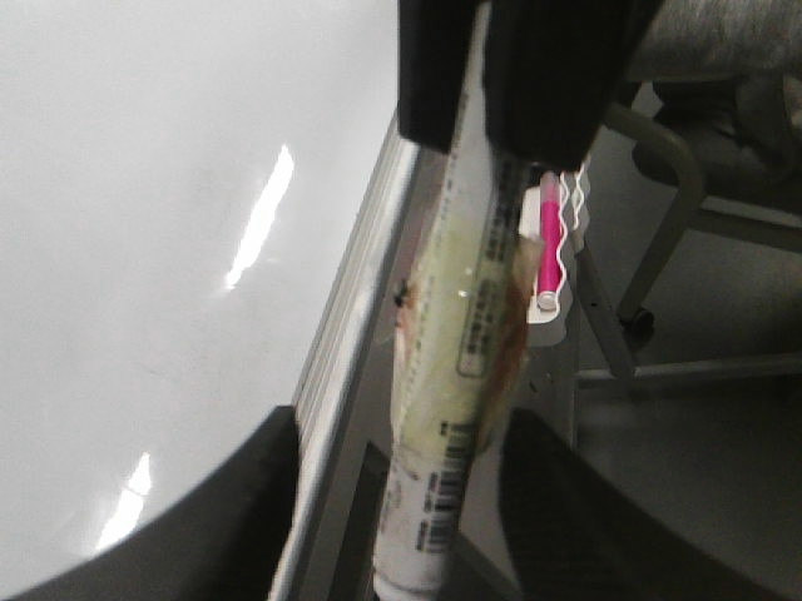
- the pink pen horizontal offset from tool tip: right by 11 cm
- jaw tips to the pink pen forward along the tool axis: 30 cm
